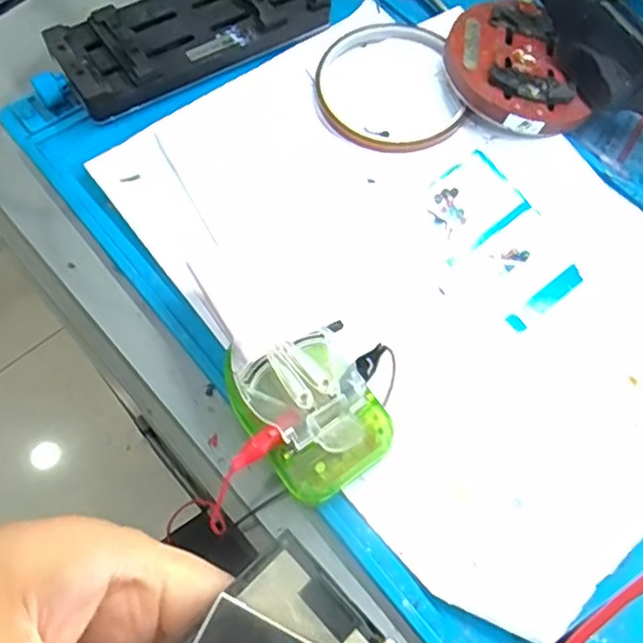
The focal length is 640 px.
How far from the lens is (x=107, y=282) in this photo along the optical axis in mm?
310

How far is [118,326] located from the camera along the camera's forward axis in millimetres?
302

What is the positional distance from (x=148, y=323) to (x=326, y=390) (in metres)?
0.103

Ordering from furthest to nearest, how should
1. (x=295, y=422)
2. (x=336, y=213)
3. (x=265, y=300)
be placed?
(x=336, y=213), (x=265, y=300), (x=295, y=422)

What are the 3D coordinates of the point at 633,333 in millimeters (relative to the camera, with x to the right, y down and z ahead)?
(144, 6, 297)

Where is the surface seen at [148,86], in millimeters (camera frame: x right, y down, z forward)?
(-91, -123, 338)

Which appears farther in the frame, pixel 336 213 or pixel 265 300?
pixel 336 213

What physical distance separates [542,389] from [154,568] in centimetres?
18.3

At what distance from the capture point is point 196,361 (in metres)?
0.290

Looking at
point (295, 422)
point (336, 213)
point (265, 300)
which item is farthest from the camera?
point (336, 213)

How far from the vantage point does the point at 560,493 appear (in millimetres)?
266

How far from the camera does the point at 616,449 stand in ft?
0.903

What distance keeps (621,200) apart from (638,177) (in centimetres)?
2.0

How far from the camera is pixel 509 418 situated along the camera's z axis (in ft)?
0.924

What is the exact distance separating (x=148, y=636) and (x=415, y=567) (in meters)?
0.110

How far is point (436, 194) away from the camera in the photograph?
32.8 centimetres

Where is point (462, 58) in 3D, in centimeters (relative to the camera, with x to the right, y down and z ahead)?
(7.5, -14.0, 34.5)

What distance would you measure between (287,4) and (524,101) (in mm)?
144

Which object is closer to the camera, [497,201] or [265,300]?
[265,300]

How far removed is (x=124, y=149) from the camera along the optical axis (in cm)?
33.2

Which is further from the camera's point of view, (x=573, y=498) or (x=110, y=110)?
(x=110, y=110)

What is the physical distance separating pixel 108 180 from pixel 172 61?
78 mm

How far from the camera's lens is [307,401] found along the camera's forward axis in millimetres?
242
